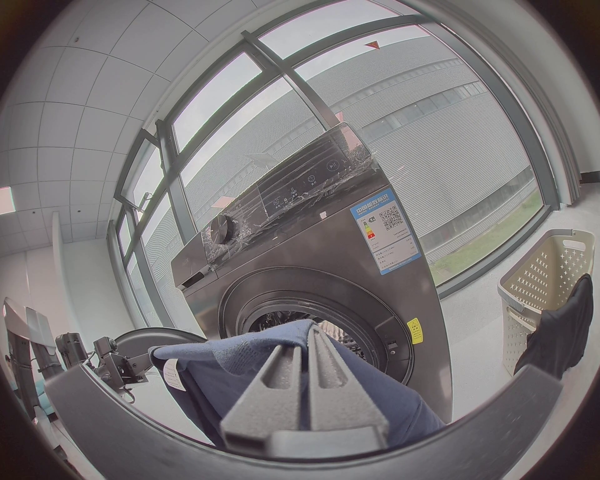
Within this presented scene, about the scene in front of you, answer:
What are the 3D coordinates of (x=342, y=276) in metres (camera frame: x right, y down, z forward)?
(0.066, 0.059, 0.248)

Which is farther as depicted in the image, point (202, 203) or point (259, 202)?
point (202, 203)

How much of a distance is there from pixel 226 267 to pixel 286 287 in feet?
0.46

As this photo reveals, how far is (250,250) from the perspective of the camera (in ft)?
0.97

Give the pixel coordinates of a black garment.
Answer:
(562,335)

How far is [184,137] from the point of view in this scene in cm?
140.3

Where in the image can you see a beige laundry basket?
[551,275]

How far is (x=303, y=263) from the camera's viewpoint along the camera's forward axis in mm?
267

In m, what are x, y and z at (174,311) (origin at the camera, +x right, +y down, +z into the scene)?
(-1.767, 1.007, 1.783)

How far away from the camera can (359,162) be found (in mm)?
206

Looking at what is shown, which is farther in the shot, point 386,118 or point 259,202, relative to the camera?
point 386,118

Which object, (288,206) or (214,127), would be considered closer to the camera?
(288,206)

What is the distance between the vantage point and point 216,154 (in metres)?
1.30

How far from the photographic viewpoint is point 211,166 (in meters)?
1.33

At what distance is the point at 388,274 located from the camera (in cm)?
22.3

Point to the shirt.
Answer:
(251, 362)

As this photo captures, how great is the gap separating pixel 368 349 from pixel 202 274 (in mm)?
399

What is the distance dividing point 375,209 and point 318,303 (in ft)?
0.61

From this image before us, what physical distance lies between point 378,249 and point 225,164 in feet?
4.84

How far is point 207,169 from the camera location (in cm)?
134.6
